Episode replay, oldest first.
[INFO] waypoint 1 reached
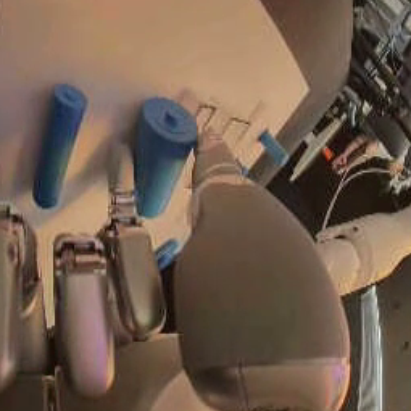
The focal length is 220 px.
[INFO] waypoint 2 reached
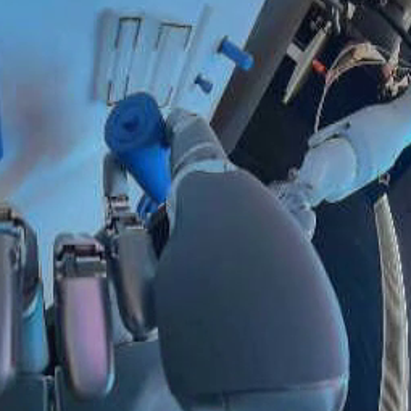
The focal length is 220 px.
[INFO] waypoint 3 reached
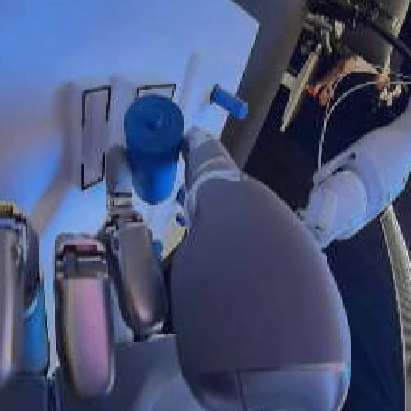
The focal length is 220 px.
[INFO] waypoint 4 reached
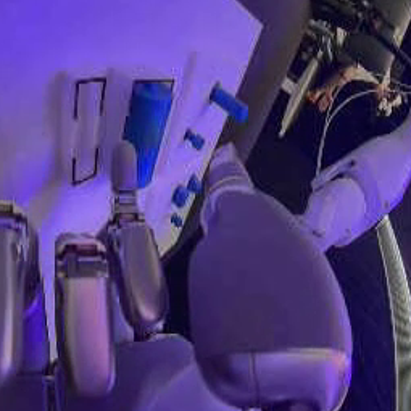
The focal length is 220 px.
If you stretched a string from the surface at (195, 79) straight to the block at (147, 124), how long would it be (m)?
0.094 metres.
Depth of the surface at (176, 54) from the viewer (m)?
0.155 metres.
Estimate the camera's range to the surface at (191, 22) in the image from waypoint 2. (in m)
0.182 metres.
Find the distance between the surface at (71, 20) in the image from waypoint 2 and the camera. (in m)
0.091 metres.
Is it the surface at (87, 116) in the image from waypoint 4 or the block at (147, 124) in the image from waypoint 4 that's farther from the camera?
The block at (147, 124) in the image from waypoint 4.
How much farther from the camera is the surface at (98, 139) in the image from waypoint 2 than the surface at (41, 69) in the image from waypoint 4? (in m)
0.100 metres.
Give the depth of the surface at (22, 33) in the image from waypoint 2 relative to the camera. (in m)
0.070 metres.
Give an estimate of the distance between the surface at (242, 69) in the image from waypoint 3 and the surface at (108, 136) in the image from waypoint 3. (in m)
0.245 metres.
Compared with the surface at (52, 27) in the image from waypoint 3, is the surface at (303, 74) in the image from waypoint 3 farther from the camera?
Yes.
